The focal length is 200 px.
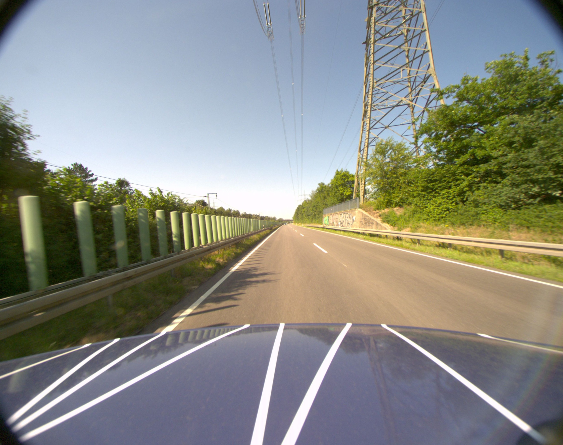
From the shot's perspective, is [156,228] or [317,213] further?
[317,213]

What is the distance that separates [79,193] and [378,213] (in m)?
19.9

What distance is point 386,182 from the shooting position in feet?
60.9

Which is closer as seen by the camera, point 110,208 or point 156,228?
point 156,228

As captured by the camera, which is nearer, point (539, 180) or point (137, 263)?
point (137, 263)

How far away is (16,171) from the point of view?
4136 millimetres

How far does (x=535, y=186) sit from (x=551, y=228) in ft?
7.56

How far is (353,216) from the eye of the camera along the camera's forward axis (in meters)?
20.7

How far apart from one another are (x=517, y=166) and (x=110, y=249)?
15.0 meters

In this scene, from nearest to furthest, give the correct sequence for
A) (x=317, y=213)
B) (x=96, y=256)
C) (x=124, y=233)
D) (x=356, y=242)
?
1. (x=96, y=256)
2. (x=124, y=233)
3. (x=356, y=242)
4. (x=317, y=213)

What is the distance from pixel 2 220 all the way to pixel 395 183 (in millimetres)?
21731

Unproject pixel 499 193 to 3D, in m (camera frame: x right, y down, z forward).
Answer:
(10.61, -1.52, 9.66)

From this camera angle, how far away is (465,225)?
1121cm

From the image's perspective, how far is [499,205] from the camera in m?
9.53

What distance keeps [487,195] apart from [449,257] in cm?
536

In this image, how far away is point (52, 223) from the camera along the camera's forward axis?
16.8 feet

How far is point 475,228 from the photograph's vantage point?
10.6 metres

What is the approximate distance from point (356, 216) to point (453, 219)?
27.6 ft

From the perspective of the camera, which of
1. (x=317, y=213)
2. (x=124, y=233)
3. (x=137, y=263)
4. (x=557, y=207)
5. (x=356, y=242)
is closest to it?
(x=137, y=263)

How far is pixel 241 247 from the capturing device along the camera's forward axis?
1278 cm

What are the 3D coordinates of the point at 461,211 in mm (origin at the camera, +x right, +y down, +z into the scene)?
(10616, -810, 11726)

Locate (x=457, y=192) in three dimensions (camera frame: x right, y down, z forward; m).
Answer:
(10.69, -1.98, 12.09)

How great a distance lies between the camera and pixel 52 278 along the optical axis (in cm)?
463
